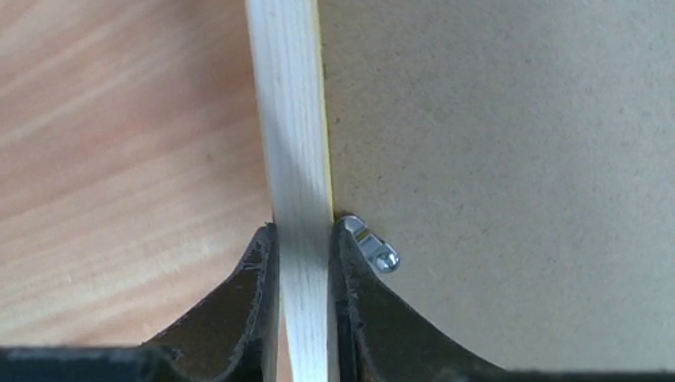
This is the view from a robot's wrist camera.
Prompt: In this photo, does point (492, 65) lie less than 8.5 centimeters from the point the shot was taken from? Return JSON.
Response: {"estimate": false}

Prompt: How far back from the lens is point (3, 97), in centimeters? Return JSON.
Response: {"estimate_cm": 15.0}

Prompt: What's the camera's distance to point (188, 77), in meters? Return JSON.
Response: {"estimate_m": 0.148}

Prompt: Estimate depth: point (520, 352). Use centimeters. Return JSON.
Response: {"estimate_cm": 19.1}

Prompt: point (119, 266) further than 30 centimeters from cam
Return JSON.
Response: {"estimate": false}

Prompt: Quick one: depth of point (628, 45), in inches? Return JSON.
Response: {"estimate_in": 5.6}

